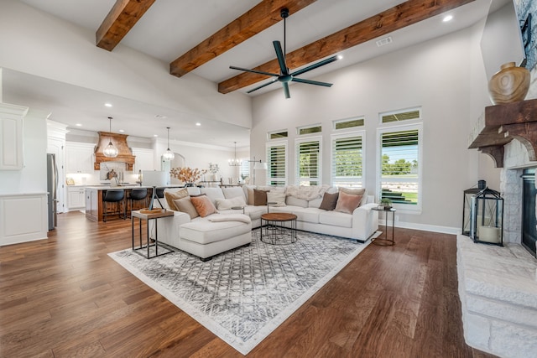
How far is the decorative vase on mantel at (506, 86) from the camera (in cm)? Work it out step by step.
Edge pixels: (509, 62), (509, 103)
Physical span ≈ 28.7 cm
Span in pixels = 103 - 62 = 41 px
Focal length ≈ 220 px
Depth = focal length * physical span / span in pixels = 220 * 28.7 / 41 = 154.0 cm
